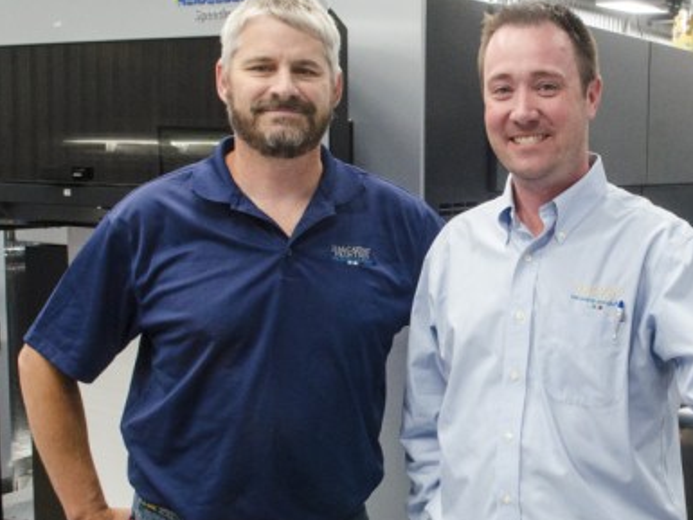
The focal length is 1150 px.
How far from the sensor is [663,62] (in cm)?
383

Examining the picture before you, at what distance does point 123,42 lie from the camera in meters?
2.87

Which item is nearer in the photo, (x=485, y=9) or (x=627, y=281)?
(x=627, y=281)

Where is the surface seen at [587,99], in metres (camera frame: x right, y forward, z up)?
(0.38, 1.79, 0.25)

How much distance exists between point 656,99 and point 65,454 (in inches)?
95.3

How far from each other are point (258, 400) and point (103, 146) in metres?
1.24

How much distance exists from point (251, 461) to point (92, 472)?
418 millimetres

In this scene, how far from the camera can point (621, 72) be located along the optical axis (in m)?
3.48

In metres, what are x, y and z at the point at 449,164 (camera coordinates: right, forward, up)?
(0.24, 2.67, 0.22)

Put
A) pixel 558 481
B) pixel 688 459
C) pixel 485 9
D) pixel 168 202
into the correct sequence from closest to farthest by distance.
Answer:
pixel 558 481, pixel 168 202, pixel 485 9, pixel 688 459

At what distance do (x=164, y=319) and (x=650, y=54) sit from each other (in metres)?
2.34

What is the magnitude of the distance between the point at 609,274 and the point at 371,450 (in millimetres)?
563

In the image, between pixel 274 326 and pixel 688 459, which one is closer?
pixel 274 326

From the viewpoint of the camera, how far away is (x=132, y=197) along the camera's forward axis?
1.98 metres

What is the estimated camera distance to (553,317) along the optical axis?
171 centimetres

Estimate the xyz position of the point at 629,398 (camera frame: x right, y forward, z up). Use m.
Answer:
(0.42, 1.69, -0.21)

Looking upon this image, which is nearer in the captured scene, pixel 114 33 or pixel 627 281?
pixel 627 281

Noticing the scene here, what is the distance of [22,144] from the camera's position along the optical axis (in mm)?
3082

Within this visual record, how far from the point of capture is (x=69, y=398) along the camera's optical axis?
2.09 meters

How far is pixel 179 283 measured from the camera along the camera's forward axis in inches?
75.5

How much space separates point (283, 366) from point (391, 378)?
0.79 m

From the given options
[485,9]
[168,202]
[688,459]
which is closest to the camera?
[168,202]

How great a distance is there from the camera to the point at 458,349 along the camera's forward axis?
5.84 feet
